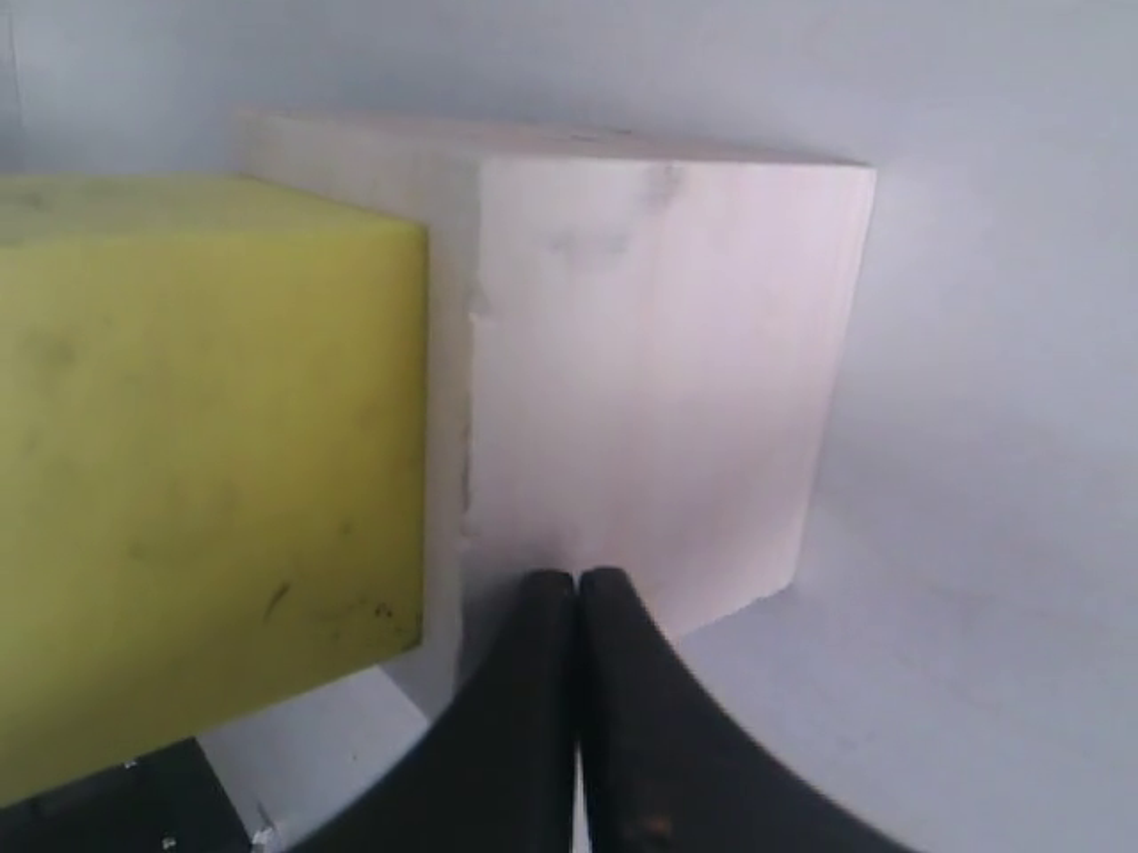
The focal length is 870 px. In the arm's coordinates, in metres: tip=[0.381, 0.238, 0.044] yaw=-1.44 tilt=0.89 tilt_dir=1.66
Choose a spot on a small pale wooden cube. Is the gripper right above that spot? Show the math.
Small pale wooden cube: at (642, 294)
Spot straight below the gripper: (850, 511)
Offset right in the picture ≈ -0.007 m
Offset up in the picture ≈ 0.044 m
Picture right, in the arm's axes = (cos(yaw), sin(yaw)) = (cos(-1.44), sin(-1.44)) = (0.130, -0.991)
Picture up, in the arm's axes = (-sin(yaw), cos(yaw)) = (0.991, 0.130)
Move = offset right × picture right + offset up × picture up = -0.007 × (0.130, -0.991) + 0.044 × (0.991, 0.130) = (0.043, 0.013) m
New position = tip + move = (0.381, 0.238) + (0.043, 0.013) = (0.424, 0.251) m
Length of the move = √(0.043² + 0.013²) = 0.045 m
Lined up (within 0.02 m)? 0.045 ≥ 0.02, so no
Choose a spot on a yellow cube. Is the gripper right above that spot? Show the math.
Yellow cube: at (216, 336)
Spot straight below the gripper: (850, 511)
Offset right in the picture ≈ -0.017 m
Offset up in the picture ≈ 0.045 m
Picture right, in the arm's axes = (cos(yaw), sin(yaw)) = (cos(-1.44), sin(-1.44)) = (0.130, -0.991)
Picture up, in the arm's axes = (-sin(yaw), cos(yaw)) = (0.991, 0.130)
Move = offset right × picture right + offset up × picture up = -0.017 × (0.130, -0.991) + 0.045 × (0.991, 0.130) = (0.042, 0.023) m
New position = tip + move = (0.381, 0.238) + (0.042, 0.023) = (0.423, 0.261) m
Length of the move = √(0.042² + 0.023²) = 0.048 m
Lined up (within 0.02 m)? 0.048 ≥ 0.02, so no
